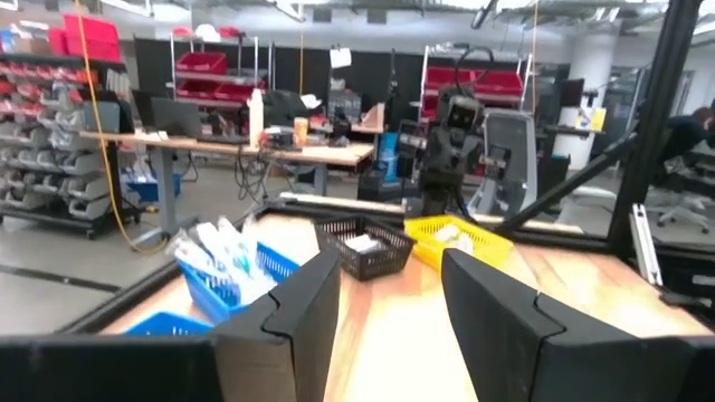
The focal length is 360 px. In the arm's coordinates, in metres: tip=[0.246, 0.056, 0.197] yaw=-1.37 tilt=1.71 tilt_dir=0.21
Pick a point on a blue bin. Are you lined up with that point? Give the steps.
Blue bin: at (164, 324)
Going straight down, the gripper lands: below the picture
Offset right in the picture ≈ -0.180 m
Offset up in the picture ≈ 0.196 m
Picture right, in the arm's axes = (cos(yaw), sin(yaw)) = (cos(-1.37), sin(-1.37)) = (0.199, -0.980)
Picture up, in the arm's axes = (-sin(yaw), cos(yaw)) = (0.980, 0.199)
Move = offset right · picture right + offset up · picture up = -0.180 · (0.199, -0.980) + 0.196 · (0.980, 0.199) = (0.156, 0.215) m
Goal = tip + move = (0.246, 0.056) + (0.156, 0.215) = (0.402, 0.271) m
Length of the move = √(0.156² + 0.215²) = 0.266 m
Lined up (within 0.02 m)? 0.266 ≥ 0.02, so no
